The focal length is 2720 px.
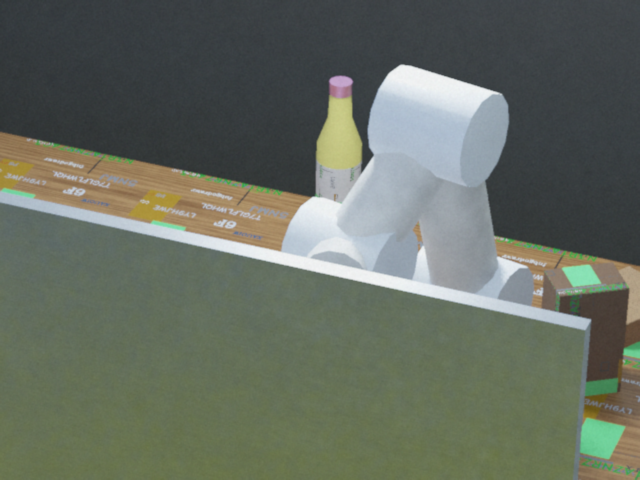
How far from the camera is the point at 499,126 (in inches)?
118.71

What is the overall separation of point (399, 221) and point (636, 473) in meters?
0.459

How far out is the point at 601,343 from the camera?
332.7 centimetres

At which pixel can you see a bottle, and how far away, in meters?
[338, 145], 3.593 meters

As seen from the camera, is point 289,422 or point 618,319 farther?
point 618,319

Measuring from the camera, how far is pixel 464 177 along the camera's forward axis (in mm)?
2976

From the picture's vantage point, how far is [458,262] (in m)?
3.122

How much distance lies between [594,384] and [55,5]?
125.2 centimetres

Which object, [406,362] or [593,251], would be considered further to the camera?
[593,251]

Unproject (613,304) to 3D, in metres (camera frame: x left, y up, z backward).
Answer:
(-0.357, -0.078, -3.301)

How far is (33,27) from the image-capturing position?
4237mm

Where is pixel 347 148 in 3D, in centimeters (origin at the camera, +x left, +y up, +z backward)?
(-3.6, 12.1, -359.5)

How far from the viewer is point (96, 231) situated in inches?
109.28

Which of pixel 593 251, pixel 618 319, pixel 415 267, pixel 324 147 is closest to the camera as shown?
pixel 415 267

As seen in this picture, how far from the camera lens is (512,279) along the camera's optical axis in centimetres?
317.3

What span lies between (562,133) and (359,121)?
320 mm

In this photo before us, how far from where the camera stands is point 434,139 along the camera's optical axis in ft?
9.724

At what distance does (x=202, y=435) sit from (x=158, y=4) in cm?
140.0
